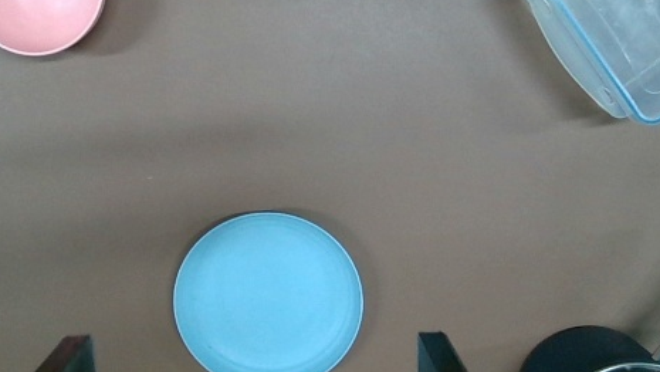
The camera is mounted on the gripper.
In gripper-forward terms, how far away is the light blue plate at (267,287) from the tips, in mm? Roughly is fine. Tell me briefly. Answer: Looks like 421mm.
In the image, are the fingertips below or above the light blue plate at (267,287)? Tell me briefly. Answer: In the image, the fingertips are below the light blue plate at (267,287).
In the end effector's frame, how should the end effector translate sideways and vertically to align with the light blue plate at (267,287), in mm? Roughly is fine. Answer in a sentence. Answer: The gripper should go 15mm left and 149mm down.
